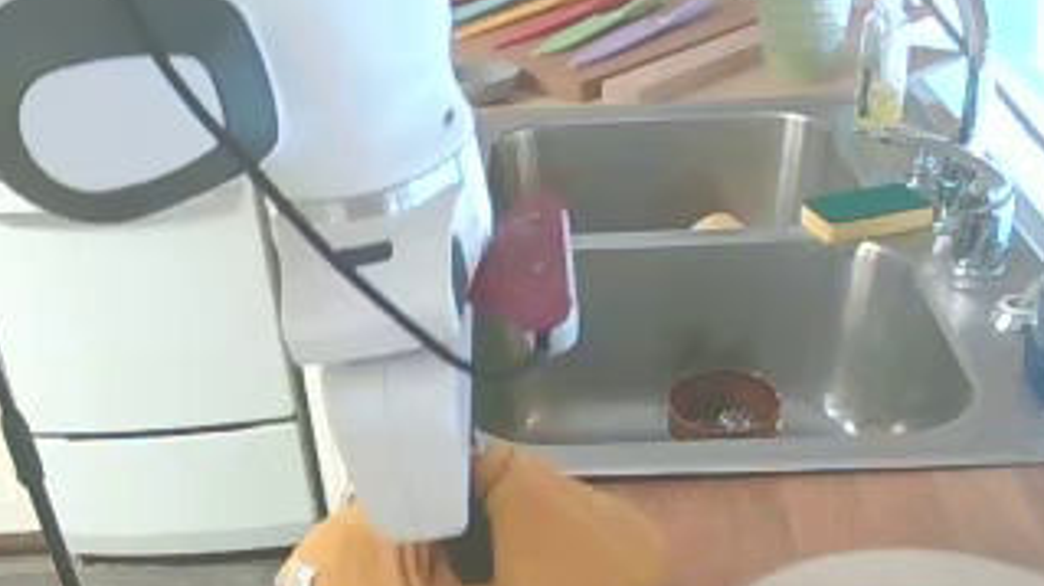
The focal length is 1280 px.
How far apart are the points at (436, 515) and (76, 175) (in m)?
0.179
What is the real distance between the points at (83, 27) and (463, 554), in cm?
29.9
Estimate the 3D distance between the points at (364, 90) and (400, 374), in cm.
10.1
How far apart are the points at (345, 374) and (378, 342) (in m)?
0.021
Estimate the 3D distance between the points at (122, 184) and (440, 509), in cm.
16.5
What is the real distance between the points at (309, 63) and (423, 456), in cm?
14.5
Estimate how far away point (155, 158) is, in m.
0.444
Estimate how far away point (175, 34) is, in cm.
42.2
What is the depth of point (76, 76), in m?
0.427
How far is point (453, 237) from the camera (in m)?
0.475
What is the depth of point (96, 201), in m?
0.454
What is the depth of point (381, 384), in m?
0.468
